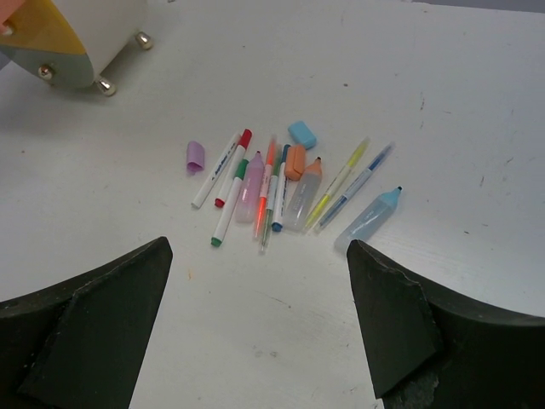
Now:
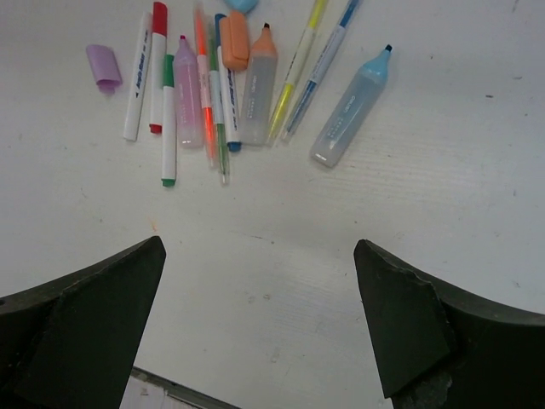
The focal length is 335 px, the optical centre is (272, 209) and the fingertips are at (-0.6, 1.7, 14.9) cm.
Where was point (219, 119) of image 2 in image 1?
[270, 206]
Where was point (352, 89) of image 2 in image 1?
[372, 207]
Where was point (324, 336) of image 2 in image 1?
[318, 402]
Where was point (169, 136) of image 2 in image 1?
[228, 209]
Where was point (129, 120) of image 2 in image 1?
[201, 192]
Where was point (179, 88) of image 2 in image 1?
[247, 180]
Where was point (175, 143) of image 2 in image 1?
[231, 215]
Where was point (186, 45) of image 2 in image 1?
[259, 157]
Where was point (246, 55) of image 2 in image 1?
[301, 171]
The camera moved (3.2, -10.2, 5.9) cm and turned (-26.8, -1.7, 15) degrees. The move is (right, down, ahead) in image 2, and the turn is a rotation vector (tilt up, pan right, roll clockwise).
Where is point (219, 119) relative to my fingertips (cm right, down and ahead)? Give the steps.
In image 1: (270, 206)
Lens distortion: small
Without the rotation = (270, 206) rotated by (26.8, 1.7, -15) degrees = (257, 37)
Shift in y = 37 - 119 = -82 px
Pixels from centre = 37 - 209 = -172 px
Depth = (focal length * move down - pixels from centre * move ahead) / shift = (335 * (-10.2) - (-172) * 5.9) / (-82) = (-3417 - (-1014.8)) / (-82) = -2402.2 / (-82) = 29.3 cm
Right of the camera = (x - centre x) * depth / focal length = (219 - 272) * 29.3 / 335 = -4.6 cm
Down from the camera = (y - centre y) * depth / focal length = (119 - 209) * 29.3 / 335 = -7.9 cm
From the fingertips = (right, down, depth) - fingertips = (-4.6, -7.9, 29.3) - (-0.6, 1.7, 14.9) = (-4.0, -9.6, 14.4) cm
Is that point where the fingertips would close? no
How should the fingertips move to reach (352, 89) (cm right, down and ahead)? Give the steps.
In image 1: (372, 207)
Lens distortion: small
Without the rotation = (372, 207) rotated by (26.8, 1.7, -15) degrees = (371, 5)
Shift in y = 5 - 89 = -84 px
Pixels from centre = 5 - 209 = -204 px
Depth = (focal length * move down - pixels from centre * move ahead) / shift = (335 * (-10.2) - (-204) * 5.9) / (-84) = (-3417 - (-1203.6)) / (-84) = -2213.4 / (-84) = 26.4 cm
Right of the camera ~ 6.4 cm
Down from the camera ~ -9.6 cm
From the fingertips = (right, down, depth) - fingertips = (6.4, -9.6, 26.4) - (-0.6, 1.7, 14.9) = (7.0, -11.3, 11.5) cm
Is that point where the fingertips would close? no
